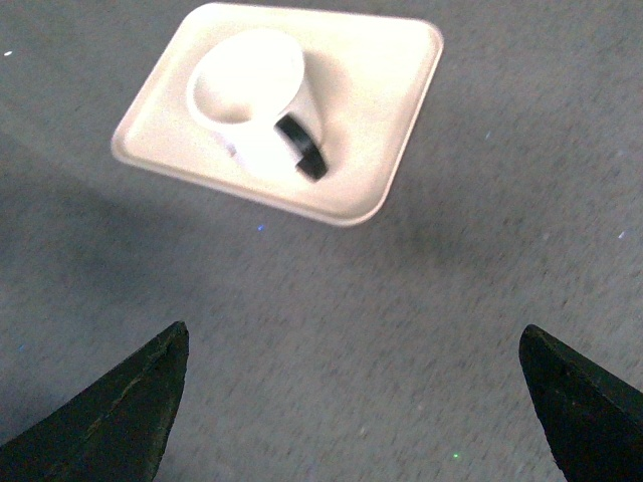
<question>What's the along-axis gap between the gripper tips and the handle?</question>
<answer>0.228 m</answer>
<question>Exercise: find the lateral displacement from the fingertips to the handle.</question>
<answer>Left by 0.017 m</answer>
<question>Required end-effector translation to the mug?</question>
<answer>Left by 0.077 m, up by 0.012 m, forward by 0.315 m</answer>
